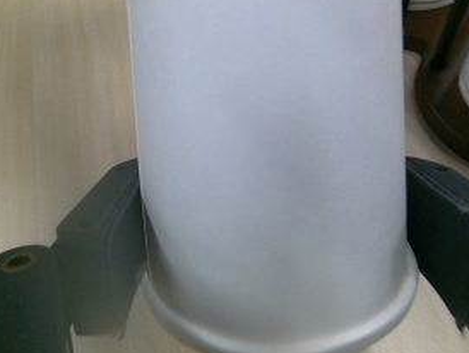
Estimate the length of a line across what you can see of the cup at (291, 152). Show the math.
True size ≈ 5.3 cm
Edge pixels: (139, 161), (403, 146)
Apparent size = √((403 - 139)² + (161 - 146)²) = 264 px
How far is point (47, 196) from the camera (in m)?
0.186
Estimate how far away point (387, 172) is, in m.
0.071
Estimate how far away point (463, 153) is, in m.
0.171
